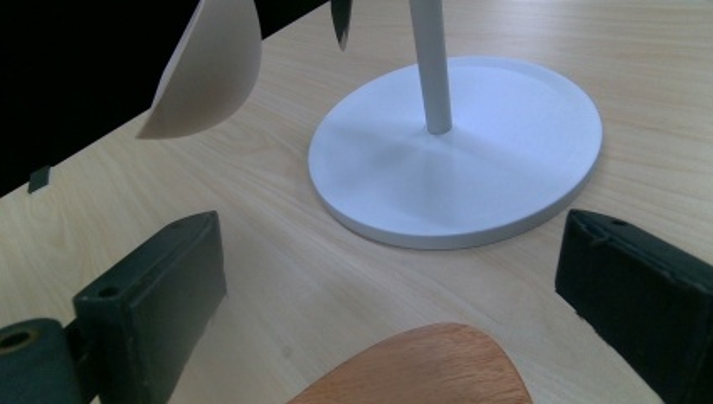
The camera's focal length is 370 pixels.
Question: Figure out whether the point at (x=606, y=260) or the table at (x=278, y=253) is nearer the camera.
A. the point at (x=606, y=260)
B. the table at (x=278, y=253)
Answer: A

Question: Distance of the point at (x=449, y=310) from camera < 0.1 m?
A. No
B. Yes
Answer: A

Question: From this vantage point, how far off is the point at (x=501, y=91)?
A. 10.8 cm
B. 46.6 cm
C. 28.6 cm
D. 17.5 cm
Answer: C

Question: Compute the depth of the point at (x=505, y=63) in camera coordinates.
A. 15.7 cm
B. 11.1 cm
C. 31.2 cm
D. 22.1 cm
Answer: C

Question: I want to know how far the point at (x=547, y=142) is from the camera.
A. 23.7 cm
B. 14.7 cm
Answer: A

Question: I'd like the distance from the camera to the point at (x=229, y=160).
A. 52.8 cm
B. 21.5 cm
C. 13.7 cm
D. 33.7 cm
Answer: D

